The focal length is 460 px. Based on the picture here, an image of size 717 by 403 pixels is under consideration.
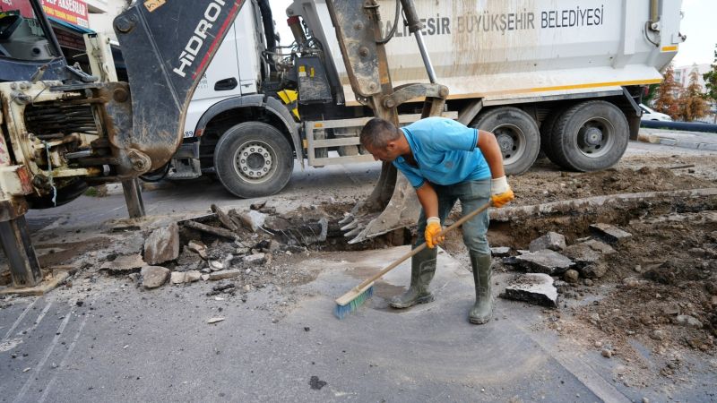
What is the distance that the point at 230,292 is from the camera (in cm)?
364

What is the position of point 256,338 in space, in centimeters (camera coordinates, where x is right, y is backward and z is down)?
(-66, -299, 89)

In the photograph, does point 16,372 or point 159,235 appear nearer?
point 16,372

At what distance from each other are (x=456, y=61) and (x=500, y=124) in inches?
46.5

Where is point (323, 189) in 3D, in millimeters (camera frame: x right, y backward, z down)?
(-536, -7133, -188)

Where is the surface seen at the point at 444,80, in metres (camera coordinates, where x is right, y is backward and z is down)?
(1.28, -6.88, -1.82)

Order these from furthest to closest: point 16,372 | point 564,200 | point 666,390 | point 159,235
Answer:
point 564,200 > point 159,235 > point 16,372 > point 666,390

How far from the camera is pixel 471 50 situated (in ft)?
22.2

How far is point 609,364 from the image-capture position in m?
2.53

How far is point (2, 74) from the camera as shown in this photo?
4059 millimetres

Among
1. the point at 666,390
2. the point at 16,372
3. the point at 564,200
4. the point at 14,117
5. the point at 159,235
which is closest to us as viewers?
the point at 666,390

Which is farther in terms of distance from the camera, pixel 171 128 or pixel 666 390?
pixel 171 128

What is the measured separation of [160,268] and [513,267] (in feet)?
9.85

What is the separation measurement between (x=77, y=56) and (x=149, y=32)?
2881mm

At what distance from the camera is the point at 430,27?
6617 mm

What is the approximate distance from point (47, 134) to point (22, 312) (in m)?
1.60

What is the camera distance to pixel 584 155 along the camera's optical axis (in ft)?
24.5

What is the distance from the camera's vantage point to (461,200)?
3.17 meters

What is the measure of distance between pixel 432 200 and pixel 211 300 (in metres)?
1.86

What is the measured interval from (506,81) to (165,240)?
5361 millimetres

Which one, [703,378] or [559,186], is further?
[559,186]

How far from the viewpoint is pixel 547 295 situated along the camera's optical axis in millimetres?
3146

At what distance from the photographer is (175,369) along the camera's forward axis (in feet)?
8.87
